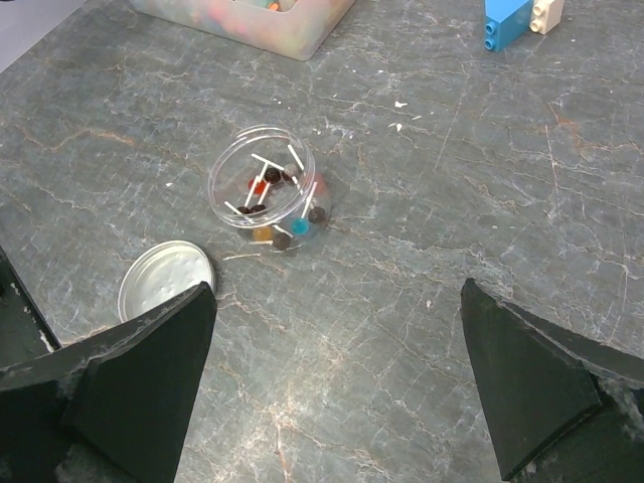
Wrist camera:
i need the depth for the spot at column 103, row 272 Answer: About 39.7cm
Looking at this photo, what's the depth of the spot at column 547, row 347? Answer: About 8.6cm
is the camera less than 48cm away from the spot at column 455, row 326
Yes or no? Answer: Yes
Need depth of the spot at column 95, row 440 from the camera. Answer: About 7.9cm
What's the depth to the spot at column 137, row 276? Answer: About 37.9cm
Estimate the distance that separates the spot at column 335, row 147 and the spot at column 103, row 272. Answer: About 23.6cm
What is the depth value of the spot at column 591, row 172? Answer: About 30.6cm
From the camera, how far is the spot at column 335, row 147? Answer: About 38.2cm
